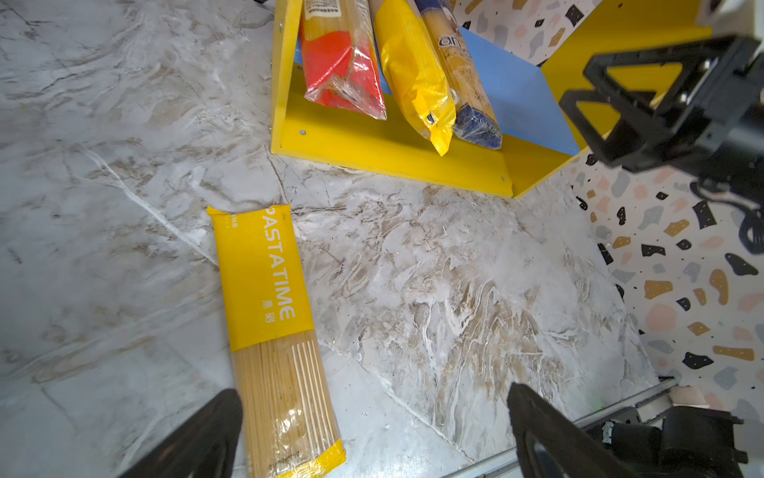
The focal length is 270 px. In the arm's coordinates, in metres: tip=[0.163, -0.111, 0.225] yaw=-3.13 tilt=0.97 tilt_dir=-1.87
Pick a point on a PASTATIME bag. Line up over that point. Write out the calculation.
PASTATIME bag: pixel (265, 281)
Going straight down, the gripper lands at: (289, 396)
Gap right in the image ≈ -0.037 m
Gap up in the image ≈ 0.102 m
Image right, in the arm's axes = (cos(yaw), sin(yaw)) = (cos(-3.13), sin(-3.13)) = (-1.000, -0.012)
Image up, in the arm's axes = (-sin(yaw), cos(yaw)) = (0.012, -1.000)
Move = gap right × image right + gap up × image up = -0.037 × (-1.000, -0.012) + 0.102 × (0.012, -1.000) = (0.038, -0.102) m
New position = tip + move = (0.163, -0.111) + (0.038, -0.102) = (0.201, -0.213) m
Distance to move = √(0.038² + (-0.102)²) = 0.109 m
Lined up to begin with (within 0.02 m)? 0.109 ≥ 0.02, so no
